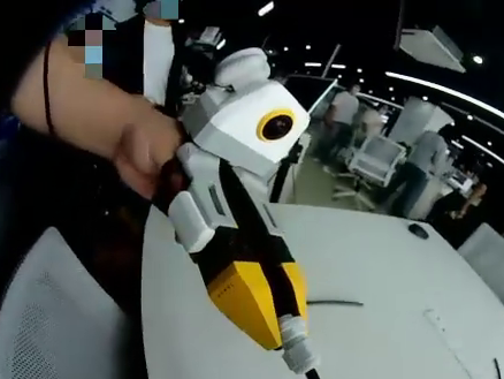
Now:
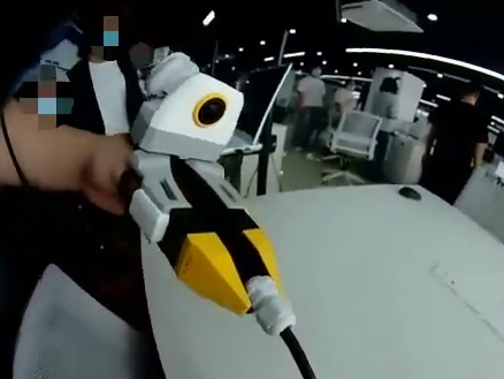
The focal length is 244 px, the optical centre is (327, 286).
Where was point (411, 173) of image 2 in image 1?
[420, 207]
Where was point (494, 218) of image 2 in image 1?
[493, 270]
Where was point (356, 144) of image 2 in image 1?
[374, 168]
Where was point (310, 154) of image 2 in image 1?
[326, 168]
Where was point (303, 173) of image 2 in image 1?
[316, 185]
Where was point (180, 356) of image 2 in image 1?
[166, 352]
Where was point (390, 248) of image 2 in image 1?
[390, 284]
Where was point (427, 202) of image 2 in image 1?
[433, 243]
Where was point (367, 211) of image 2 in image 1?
[374, 241]
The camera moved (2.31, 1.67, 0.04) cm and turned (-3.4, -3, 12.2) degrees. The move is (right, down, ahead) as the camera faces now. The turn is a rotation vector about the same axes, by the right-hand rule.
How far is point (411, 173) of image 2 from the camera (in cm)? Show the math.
Same point in image 1: (420, 207)
Lens distortion: too large to triangulate
Depth by eye ≈ 312.4 cm
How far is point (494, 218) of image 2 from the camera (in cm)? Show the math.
Same point in image 1: (493, 270)
Lens distortion: too large to triangulate
Depth by eye ≈ 90.2 cm
